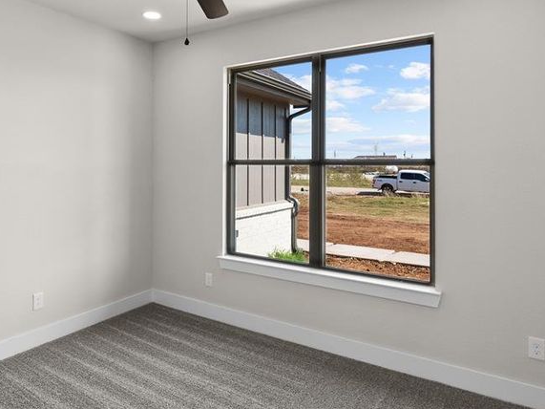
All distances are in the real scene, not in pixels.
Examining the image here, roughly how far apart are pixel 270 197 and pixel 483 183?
5.36 feet

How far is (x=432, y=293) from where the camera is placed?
2810mm

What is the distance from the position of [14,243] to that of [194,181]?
5.05 ft

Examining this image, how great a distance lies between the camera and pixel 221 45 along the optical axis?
357 centimetres

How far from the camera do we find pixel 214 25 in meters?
3.48

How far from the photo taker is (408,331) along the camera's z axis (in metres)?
2.92

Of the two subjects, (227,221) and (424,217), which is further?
(227,221)

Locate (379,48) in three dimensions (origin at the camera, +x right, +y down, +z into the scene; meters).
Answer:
(0.75, -1.11, 2.99)

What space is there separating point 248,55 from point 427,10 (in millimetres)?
1390

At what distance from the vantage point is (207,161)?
3.72 m

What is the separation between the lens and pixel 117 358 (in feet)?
9.64

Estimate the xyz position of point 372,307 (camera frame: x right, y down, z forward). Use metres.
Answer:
(0.68, 0.70, 3.04)

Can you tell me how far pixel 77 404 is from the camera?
7.78 feet

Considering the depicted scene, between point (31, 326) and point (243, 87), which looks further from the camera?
point (243, 87)

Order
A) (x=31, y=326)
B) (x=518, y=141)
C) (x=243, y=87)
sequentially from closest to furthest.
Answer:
(x=518, y=141), (x=31, y=326), (x=243, y=87)

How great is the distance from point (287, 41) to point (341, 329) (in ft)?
7.27

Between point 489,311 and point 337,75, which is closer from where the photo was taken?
point 489,311

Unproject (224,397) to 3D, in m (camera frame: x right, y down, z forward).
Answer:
(-0.29, 1.13, 2.55)

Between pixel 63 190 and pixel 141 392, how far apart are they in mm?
1657

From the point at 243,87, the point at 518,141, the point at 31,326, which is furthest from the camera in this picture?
the point at 243,87

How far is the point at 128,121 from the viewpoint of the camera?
3742 mm

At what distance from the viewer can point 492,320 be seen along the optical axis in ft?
8.76

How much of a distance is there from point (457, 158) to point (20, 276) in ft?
10.2
